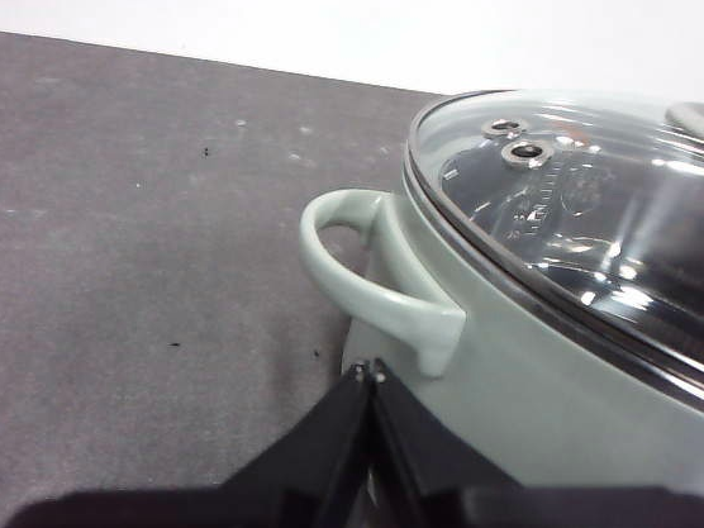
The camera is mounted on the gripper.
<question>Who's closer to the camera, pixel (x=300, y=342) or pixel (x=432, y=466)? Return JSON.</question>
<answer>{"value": "pixel (x=432, y=466)"}</answer>
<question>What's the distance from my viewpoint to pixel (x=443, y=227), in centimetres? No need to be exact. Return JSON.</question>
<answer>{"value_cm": 18}</answer>
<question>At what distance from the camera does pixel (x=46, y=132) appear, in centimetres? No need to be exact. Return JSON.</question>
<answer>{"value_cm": 47}</answer>
